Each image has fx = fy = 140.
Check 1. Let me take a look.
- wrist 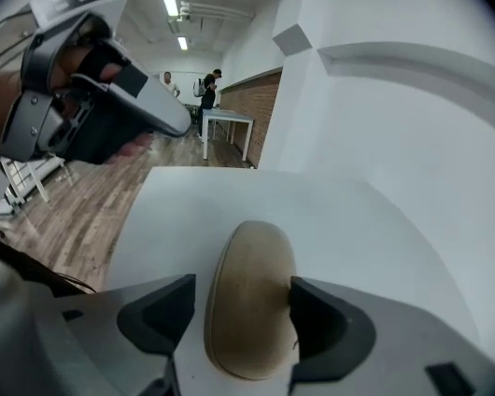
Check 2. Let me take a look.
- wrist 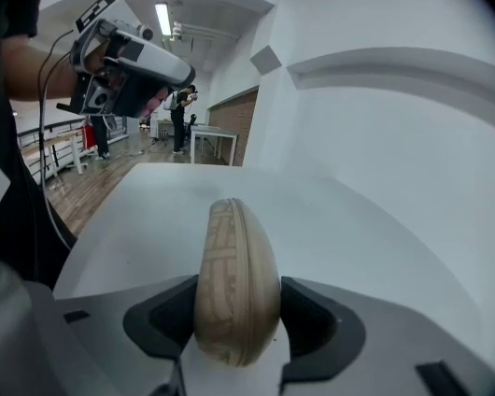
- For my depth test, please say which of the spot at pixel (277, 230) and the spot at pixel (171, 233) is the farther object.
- The spot at pixel (277, 230)
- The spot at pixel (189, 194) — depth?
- 30.1 centimeters
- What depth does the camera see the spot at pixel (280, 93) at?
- 103.4 centimeters
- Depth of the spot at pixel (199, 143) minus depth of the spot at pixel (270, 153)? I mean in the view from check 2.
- 327.7 centimeters
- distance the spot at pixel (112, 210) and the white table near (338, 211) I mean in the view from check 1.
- 177.4 centimeters
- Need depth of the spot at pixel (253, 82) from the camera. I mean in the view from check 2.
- 156.9 centimeters
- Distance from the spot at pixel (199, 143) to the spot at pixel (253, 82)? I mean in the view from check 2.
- 348.3 centimeters
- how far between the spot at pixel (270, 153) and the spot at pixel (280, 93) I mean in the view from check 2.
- 52.7 centimeters
